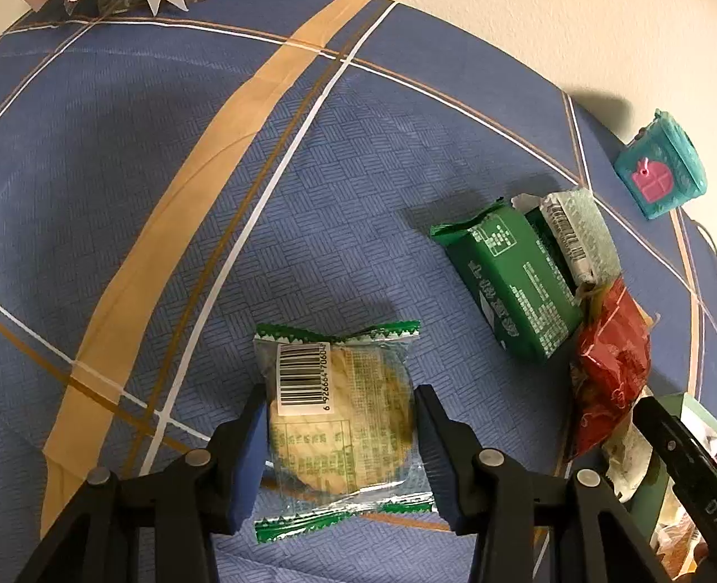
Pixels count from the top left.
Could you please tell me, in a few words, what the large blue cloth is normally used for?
Covering a table

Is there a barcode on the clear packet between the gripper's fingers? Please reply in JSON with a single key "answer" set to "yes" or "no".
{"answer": "yes"}

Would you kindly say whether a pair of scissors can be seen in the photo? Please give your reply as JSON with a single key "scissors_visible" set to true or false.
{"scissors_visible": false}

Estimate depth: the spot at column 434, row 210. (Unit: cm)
16.5

